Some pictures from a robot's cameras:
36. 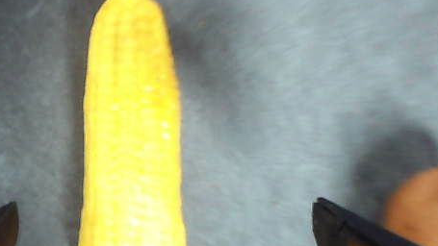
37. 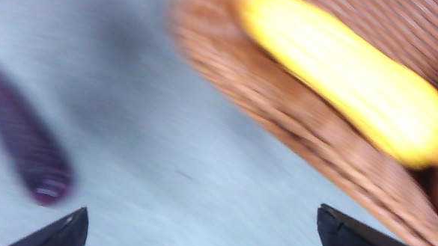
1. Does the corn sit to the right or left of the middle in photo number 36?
left
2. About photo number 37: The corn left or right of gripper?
right
